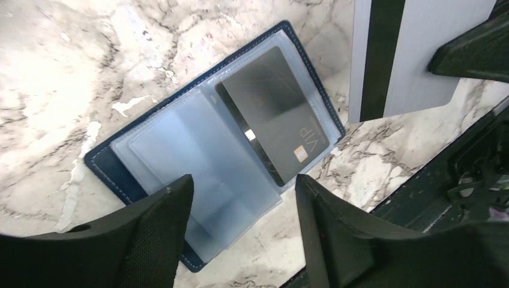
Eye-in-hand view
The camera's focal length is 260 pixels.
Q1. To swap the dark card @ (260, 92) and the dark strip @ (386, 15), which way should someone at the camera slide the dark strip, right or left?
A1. left

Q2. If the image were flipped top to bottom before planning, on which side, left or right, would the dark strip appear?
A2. right

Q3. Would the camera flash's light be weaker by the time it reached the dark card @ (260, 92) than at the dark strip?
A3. yes

